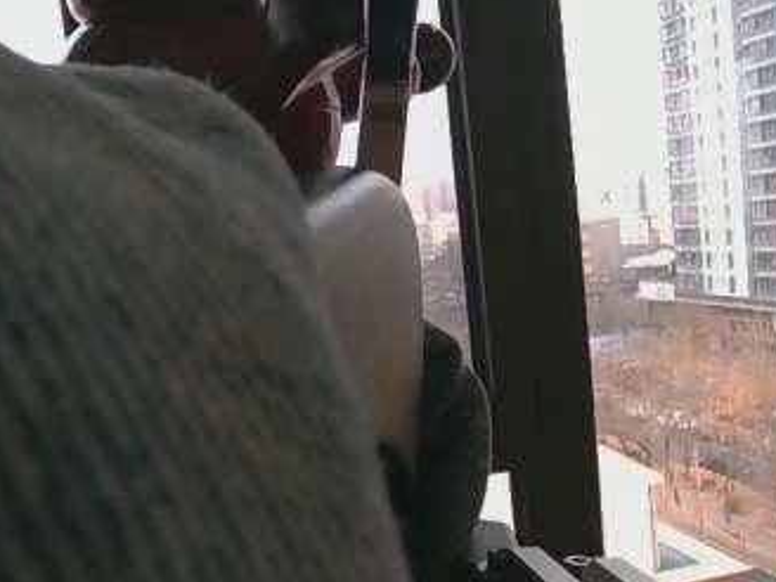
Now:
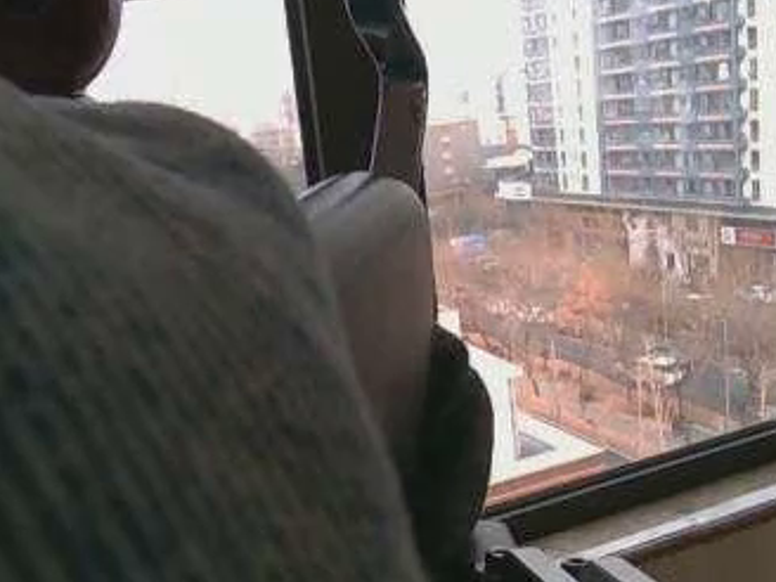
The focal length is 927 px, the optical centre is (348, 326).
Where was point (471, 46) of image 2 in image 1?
[615, 146]
